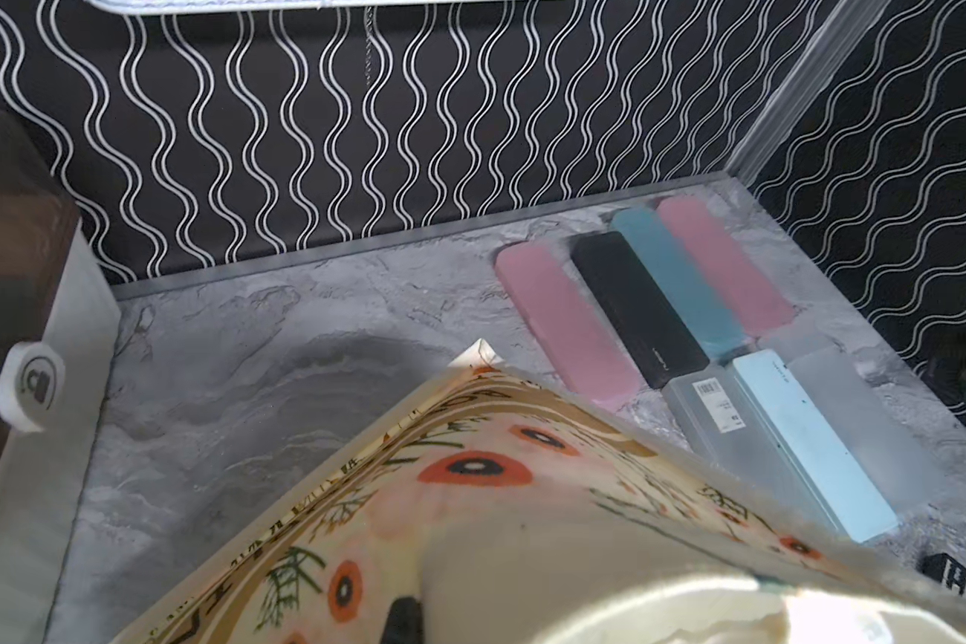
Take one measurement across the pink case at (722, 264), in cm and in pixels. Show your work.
Actual size ≈ 21.3 cm
Endpoints: (666, 199), (776, 327)
Size in pixels = sqrt((776 - 666)^2 + (327 - 199)^2) = 169 px
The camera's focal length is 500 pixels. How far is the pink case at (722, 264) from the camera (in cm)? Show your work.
Distance = focal length * actual size / size in pixels = 500 * 21.3 / 169 = 63.0 cm
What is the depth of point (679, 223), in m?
0.685
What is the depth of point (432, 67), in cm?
49.4
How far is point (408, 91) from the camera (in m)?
0.503
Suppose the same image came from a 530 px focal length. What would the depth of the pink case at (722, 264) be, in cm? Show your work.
Distance = focal length * actual size / size in pixels = 530 * 21.3 / 169 = 66.8 cm
